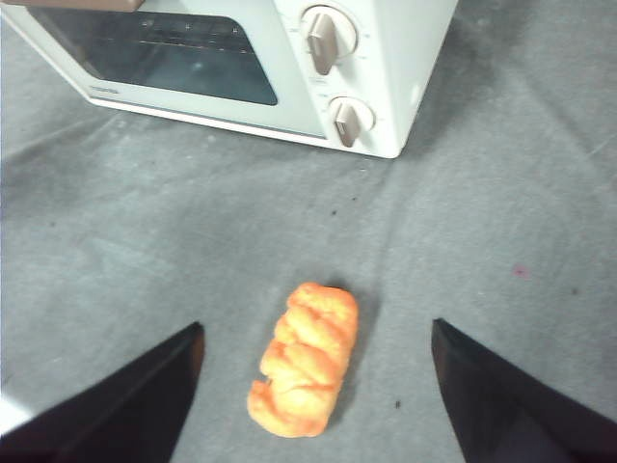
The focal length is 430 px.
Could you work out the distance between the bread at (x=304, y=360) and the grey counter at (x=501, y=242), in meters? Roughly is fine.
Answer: Roughly 0.18 m in a straight line.
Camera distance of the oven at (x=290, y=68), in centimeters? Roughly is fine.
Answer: That's 31 cm.
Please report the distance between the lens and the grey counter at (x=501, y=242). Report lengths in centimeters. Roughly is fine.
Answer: The grey counter at (x=501, y=242) sits about 34 cm away.
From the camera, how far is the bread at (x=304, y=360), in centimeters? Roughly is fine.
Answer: Somewhere near 29 cm.
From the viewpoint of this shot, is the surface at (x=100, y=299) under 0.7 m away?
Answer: yes
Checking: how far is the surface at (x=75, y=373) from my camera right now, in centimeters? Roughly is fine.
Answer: I'd estimate 38 cm.
